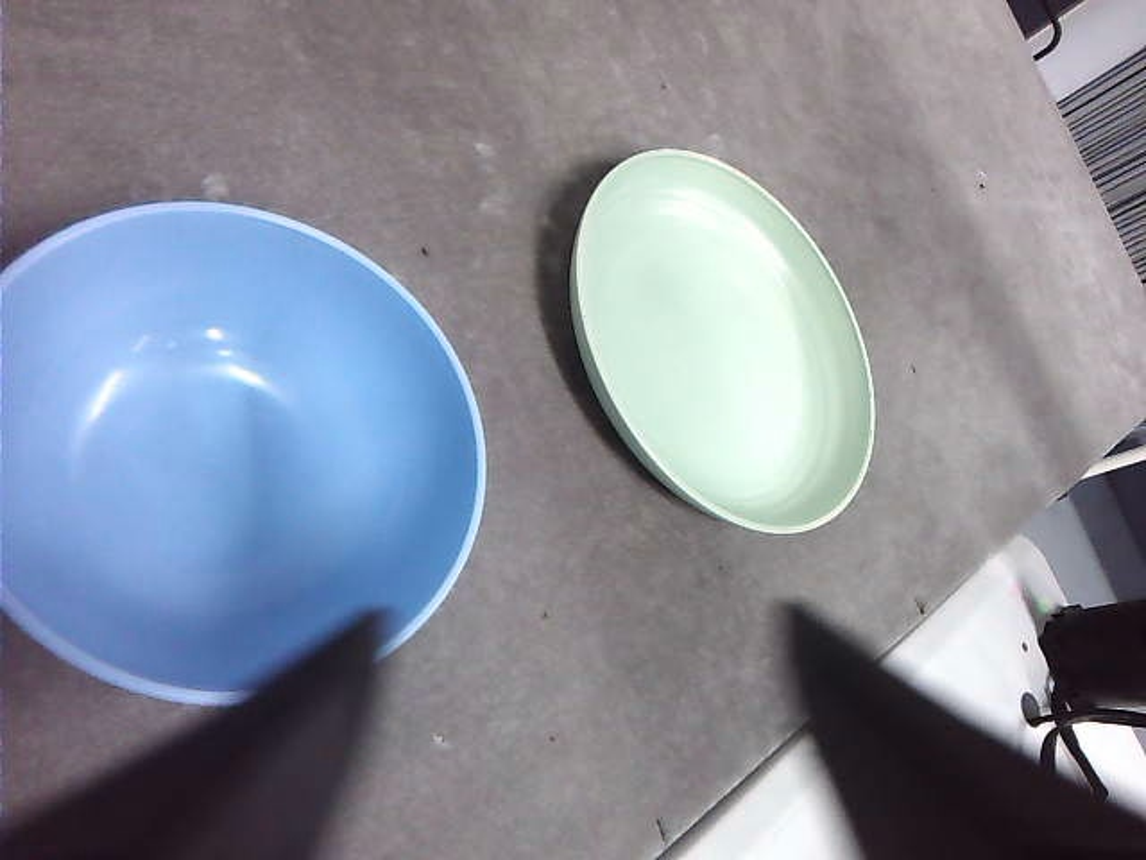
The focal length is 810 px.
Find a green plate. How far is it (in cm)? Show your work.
Position in the image: (722, 344)
Edges: (629, 160), (812, 527)
Apparent size = √((812 - 629)² + (527 - 160)²) = 410 px
True size ≈ 19.3 cm
Depth = focal length · true size / apparent size = 810 · 19.3 / 410 = 38.1 cm
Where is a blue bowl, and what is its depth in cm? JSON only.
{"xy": [244, 448], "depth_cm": 26.4}
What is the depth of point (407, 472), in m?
0.275
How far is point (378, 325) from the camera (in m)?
0.269
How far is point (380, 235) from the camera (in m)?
0.322
